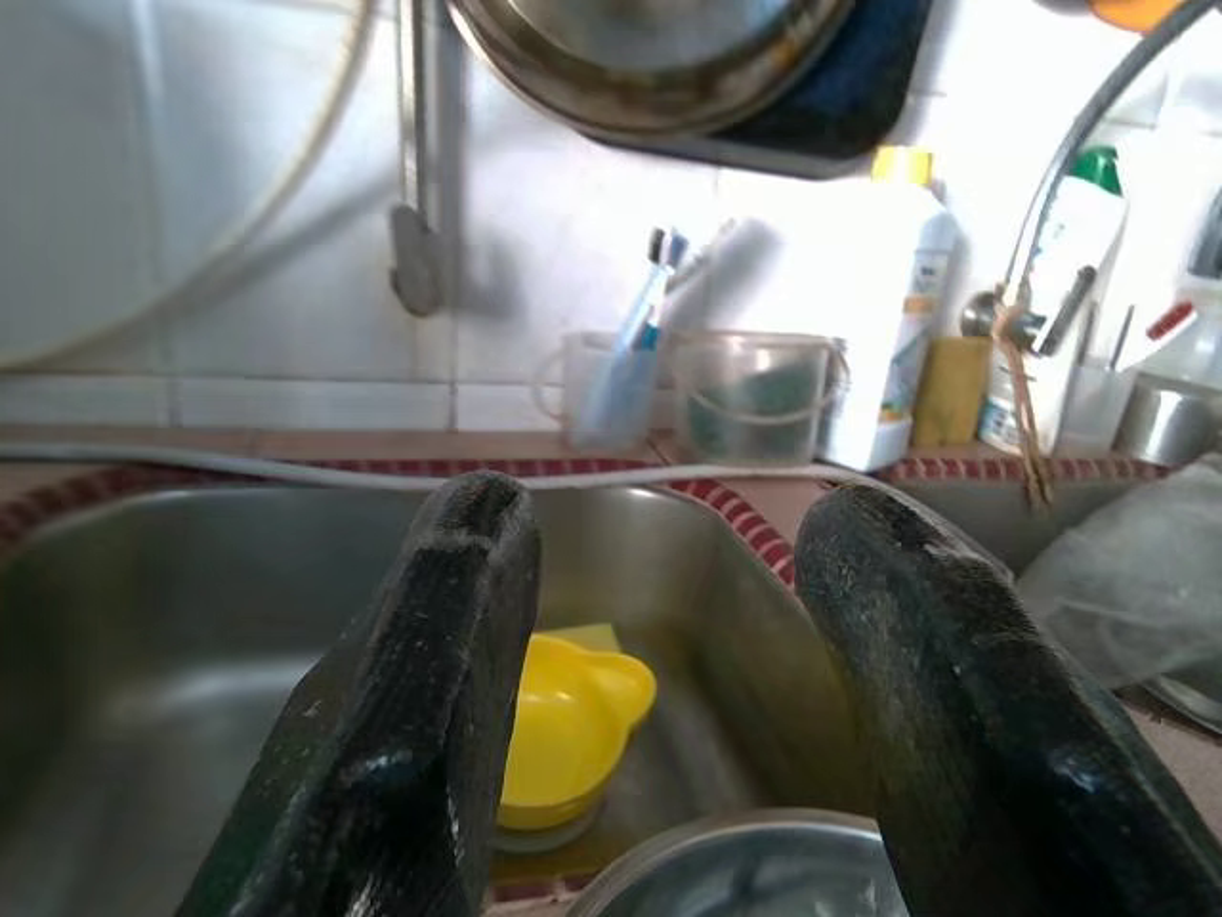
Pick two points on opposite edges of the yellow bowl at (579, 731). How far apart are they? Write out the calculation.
Physical span ≈ 10.0 cm
Edge pixels: (562, 824), (594, 651)
Apparent span = √((594 − 562)² + (824 − 651)²) = 176 px
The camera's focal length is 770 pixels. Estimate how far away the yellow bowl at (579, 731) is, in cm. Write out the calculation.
Depth = focal length × physical span ÷ apparent span = 770 × 10.0 ÷ 176 = 43.8 cm
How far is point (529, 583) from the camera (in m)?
0.095
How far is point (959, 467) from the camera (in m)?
0.624
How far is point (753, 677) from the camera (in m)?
0.447
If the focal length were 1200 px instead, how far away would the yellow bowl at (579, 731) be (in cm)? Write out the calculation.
Depth = focal length × physical span ÷ apparent span = 1200 × 10.0 ÷ 176 = 68.2 cm
